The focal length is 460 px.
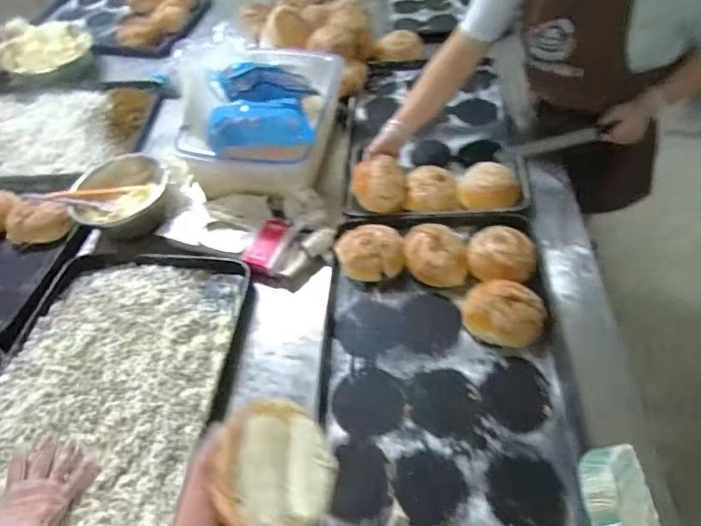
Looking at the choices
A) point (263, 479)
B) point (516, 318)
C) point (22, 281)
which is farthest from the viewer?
point (22, 281)

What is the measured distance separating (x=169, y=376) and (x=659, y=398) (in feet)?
4.45

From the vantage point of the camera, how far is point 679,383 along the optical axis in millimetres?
1329

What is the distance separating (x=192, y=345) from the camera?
0.80 metres

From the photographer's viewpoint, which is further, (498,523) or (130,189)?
(130,189)

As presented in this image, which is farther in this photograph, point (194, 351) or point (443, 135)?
point (443, 135)

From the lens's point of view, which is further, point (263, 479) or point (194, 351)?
point (194, 351)

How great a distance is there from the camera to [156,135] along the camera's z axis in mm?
1186

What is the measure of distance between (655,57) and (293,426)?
901 millimetres

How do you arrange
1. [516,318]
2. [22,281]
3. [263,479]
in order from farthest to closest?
[22,281], [516,318], [263,479]

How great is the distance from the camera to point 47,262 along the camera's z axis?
0.98m

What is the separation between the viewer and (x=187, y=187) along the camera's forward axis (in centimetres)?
104.4

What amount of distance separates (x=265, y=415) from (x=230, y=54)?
899 mm

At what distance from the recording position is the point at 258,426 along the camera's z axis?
0.46 m

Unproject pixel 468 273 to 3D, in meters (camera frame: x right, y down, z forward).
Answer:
(0.219, 0.020, 0.852)

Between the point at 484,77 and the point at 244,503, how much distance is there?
44.20 inches

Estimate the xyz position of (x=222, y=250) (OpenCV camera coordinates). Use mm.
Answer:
(-253, -24, 918)

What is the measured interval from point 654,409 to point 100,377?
1457 mm

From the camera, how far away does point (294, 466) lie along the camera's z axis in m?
0.45

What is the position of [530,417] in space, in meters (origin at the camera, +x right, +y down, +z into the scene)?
(0.275, 0.237, 0.701)

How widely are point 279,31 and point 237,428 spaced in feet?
3.59

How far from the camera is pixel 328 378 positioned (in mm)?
771

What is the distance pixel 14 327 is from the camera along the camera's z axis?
0.86 metres
